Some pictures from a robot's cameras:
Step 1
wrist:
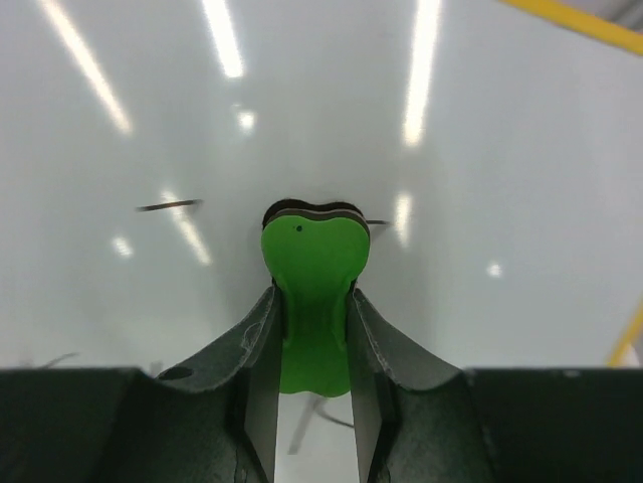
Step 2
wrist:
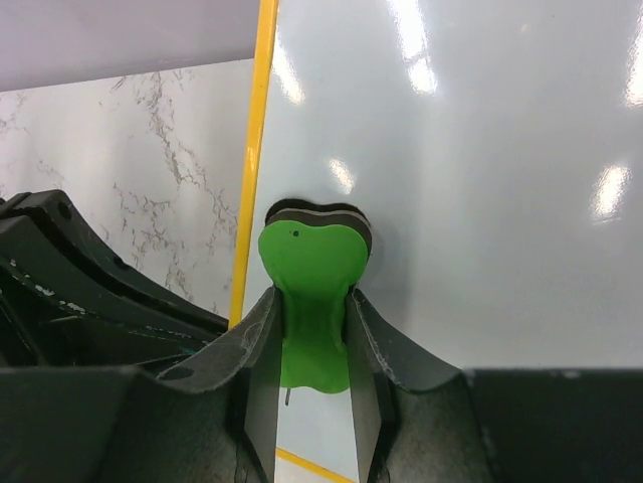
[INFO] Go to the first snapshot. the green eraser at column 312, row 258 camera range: 137mm
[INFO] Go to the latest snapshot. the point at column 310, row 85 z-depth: 136mm
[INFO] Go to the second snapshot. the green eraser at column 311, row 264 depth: 136mm
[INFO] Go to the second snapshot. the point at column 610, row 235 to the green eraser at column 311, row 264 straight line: 93mm
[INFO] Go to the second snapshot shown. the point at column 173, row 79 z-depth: 321mm
